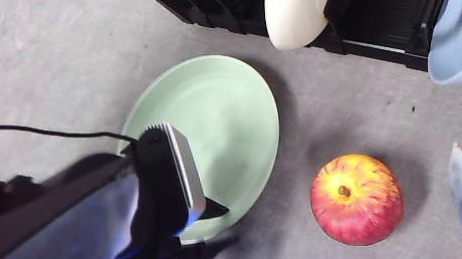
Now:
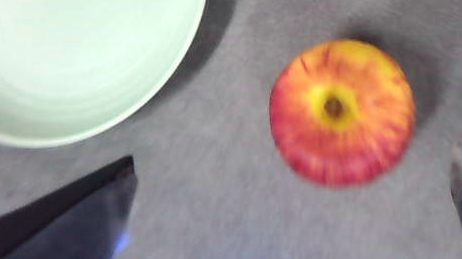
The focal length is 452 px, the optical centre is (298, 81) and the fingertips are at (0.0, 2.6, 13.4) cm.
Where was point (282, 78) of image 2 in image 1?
[315, 179]
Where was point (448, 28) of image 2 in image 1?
[427, 143]
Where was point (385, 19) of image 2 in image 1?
[387, 143]
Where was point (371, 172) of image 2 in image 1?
[366, 226]
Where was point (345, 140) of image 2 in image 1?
[350, 208]
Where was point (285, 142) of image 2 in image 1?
[318, 215]
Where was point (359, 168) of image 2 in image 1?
[359, 224]
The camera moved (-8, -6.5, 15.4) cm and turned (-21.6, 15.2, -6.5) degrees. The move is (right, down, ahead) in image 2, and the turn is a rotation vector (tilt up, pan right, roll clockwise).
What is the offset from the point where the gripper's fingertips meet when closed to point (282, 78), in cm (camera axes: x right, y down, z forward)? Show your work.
Match in image 1: (315, 179)
Lens distortion: small
Without the rotation = (315, 179) rotated by (21.6, -15.2, 6.5) degrees = (191, 0)
Shift in x = 191 - 282 = -91 px
Pixels from centre = 191 - 298 = -107 px
Depth = (focal length * move right - pixels from centre * move ahead) / shift = (452 * (-8) - (-107) * 15.4) / (-91) = (-3616 - (-1647.8)) / (-91) = -1968.2 / (-91) = 21.6 cm
Right of the camera = (x - centre x) * depth / focal length = (282 - 298) * 21.6 / 452 = -0.8 cm
Down from the camera = (y - centre y) * depth / focal length = (78 - 81) * 21.6 / 452 = -0.1 cm
Offset = (right, down, depth) - fingertips = (-0.8, -0.1, 21.6) - (0.0, 2.6, 13.4) = (-0.8, -2.7, 8.2) cm
Is that point where the fingertips would close? no
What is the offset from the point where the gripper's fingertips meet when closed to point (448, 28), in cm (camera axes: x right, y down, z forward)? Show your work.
Match in image 1: (427, 143)
Lens distortion: small
Without the rotation = (427, 143) rotated by (21.6, -15.2, 6.5) degrees = (306, -22)
Shift in x = 306 - 448 = -142 px
Pixels from centre = 306 - 298 = 8 px
Depth = (focal length * move right - pixels from centre * move ahead) / shift = (452 * (-8) - 8 * 15.4) / (-142) = (-3616 - 123.2) / (-142) = -3739.2 / (-142) = 26.3 cm
Right of the camera = (x - centre x) * depth / focal length = (448 - 298) * 26.3 / 452 = 8.7 cm
Down from the camera = (y - centre y) * depth / focal length = (28 - 81) * 26.3 / 452 = -3.1 cm
Offset = (right, down, depth) - fingertips = (8.7, -3.1, 26.3) - (0.0, 2.6, 13.4) = (8.7, -5.7, 12.9) cm
Is that point where the fingertips would close? no
